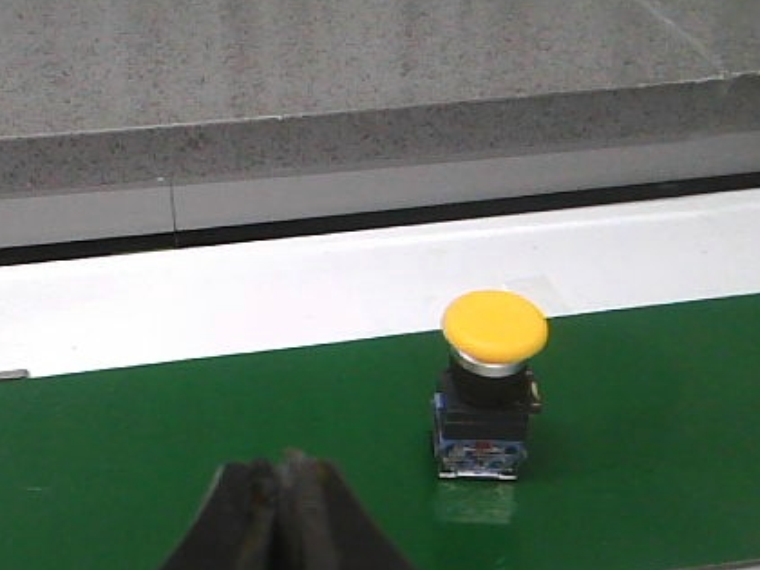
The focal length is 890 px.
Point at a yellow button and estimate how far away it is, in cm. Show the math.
Pixel: (487, 324)
Opposite edges: (444, 327), (547, 327)
Size in the image = 547 - 444 = 103 px
Real size ≈ 3.7 cm
Distance from the camera = focal length · real size / size in the image = 890 · 3.7 / 103 = 32.0 cm
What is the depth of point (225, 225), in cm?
62.7
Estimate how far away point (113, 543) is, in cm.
34.9
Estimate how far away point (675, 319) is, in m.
0.440
